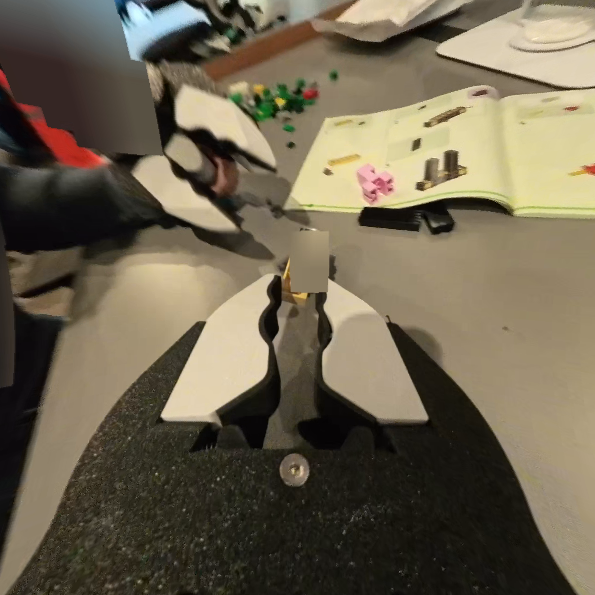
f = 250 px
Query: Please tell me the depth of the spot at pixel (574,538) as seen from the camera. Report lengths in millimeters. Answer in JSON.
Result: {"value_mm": 100}
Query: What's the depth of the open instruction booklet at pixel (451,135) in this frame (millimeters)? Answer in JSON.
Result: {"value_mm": 232}
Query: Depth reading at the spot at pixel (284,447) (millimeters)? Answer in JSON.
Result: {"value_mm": 142}
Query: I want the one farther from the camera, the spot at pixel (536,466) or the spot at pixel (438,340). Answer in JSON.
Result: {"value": "spot at pixel (438,340)"}
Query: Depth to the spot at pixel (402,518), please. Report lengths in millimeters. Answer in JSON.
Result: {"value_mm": 43}
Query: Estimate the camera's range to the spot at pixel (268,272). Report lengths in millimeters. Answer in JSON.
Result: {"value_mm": 215}
